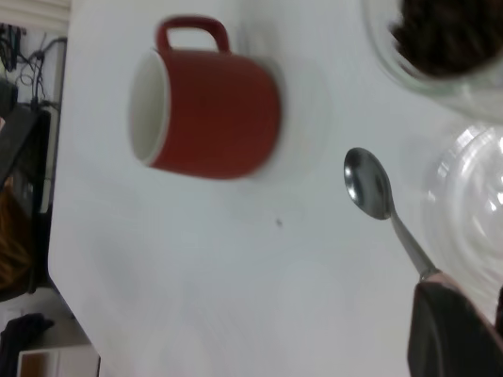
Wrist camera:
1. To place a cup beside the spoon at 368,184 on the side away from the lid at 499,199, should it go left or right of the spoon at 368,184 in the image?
left
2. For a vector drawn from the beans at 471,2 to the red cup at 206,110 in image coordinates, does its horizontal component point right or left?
left
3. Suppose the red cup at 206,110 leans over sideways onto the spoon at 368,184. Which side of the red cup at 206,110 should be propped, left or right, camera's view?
right
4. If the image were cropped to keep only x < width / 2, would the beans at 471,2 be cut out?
yes
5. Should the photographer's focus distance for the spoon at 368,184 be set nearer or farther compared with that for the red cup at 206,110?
nearer
